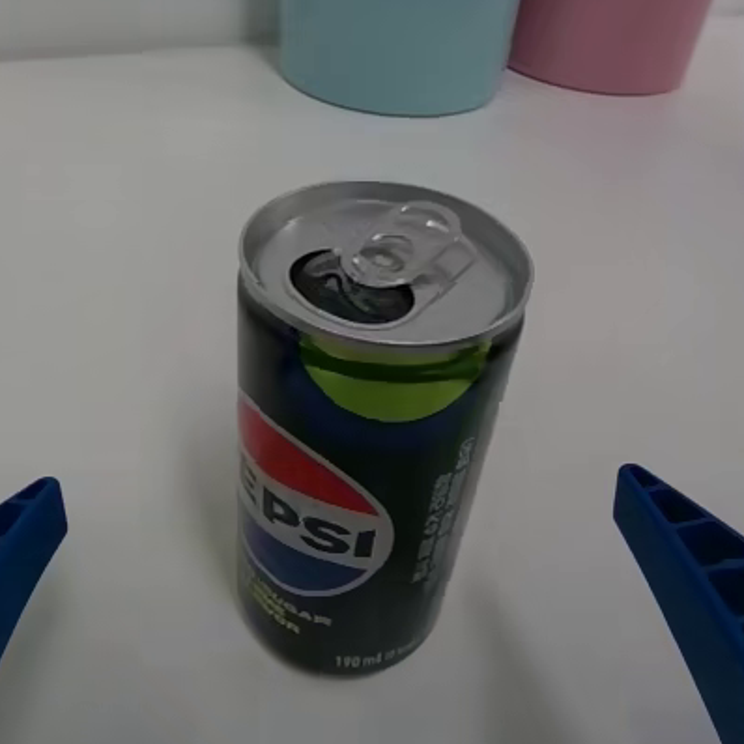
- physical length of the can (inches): 4.3
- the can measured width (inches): 1.9
